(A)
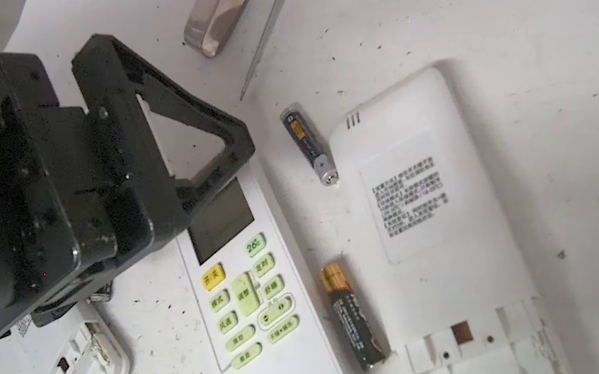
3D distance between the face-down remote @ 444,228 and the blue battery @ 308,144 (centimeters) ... 7.8
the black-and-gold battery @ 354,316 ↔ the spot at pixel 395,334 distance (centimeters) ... 2.2
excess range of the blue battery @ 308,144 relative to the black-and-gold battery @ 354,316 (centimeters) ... 3.4
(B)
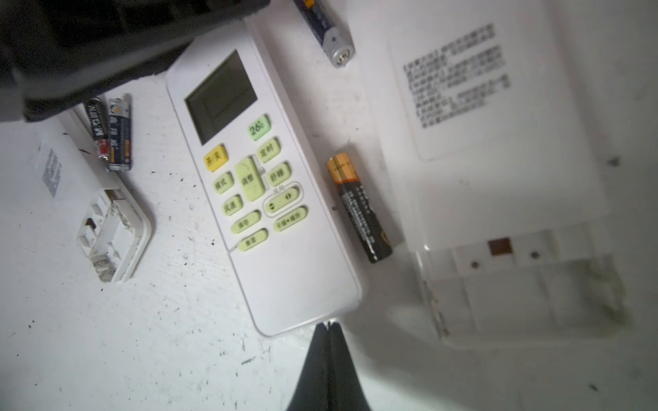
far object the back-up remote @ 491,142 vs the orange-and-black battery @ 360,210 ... orange-and-black battery
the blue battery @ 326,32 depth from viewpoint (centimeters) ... 9.2
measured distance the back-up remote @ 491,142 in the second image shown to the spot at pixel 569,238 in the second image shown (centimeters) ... 3.3
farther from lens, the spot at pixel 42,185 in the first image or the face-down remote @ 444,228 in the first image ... face-down remote @ 444,228 in the first image
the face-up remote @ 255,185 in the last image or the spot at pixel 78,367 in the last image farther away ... spot at pixel 78,367 in the last image
